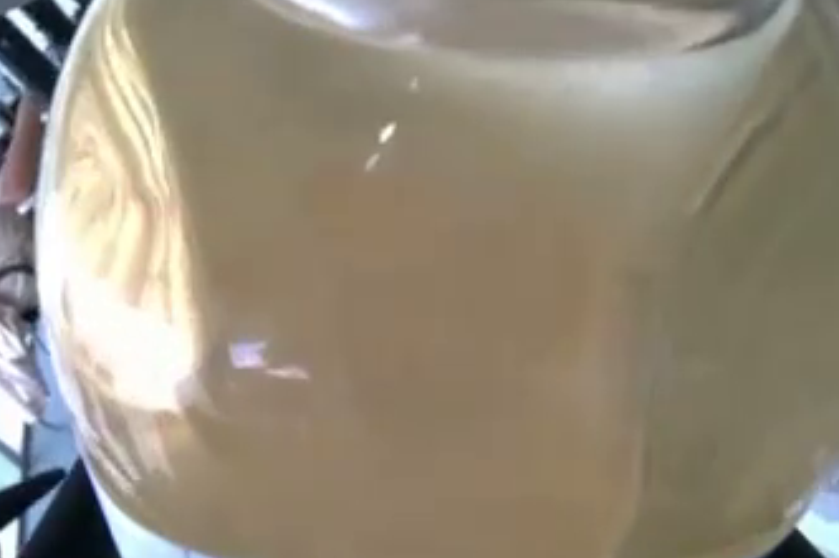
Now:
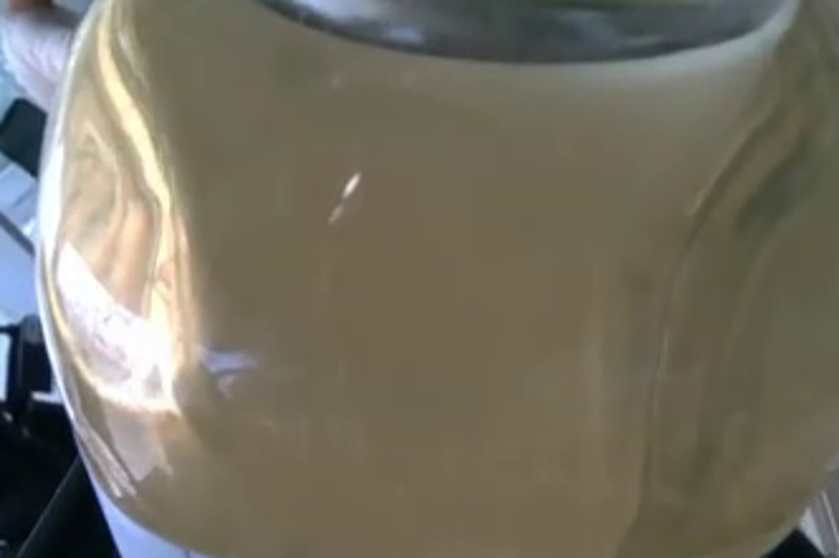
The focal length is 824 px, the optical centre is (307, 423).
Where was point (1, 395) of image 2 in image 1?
out of view
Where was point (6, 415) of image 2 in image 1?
out of view
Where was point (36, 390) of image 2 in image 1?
out of view
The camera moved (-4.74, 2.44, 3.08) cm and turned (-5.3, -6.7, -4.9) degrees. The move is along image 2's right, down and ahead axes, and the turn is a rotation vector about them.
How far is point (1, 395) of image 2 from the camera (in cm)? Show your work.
Same point in image 1: out of view, so can't triangulate
Estimated depth ≈ 51.2 cm
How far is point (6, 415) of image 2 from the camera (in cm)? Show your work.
Same point in image 1: out of view, so can't triangulate
Estimated depth ≈ 49.8 cm
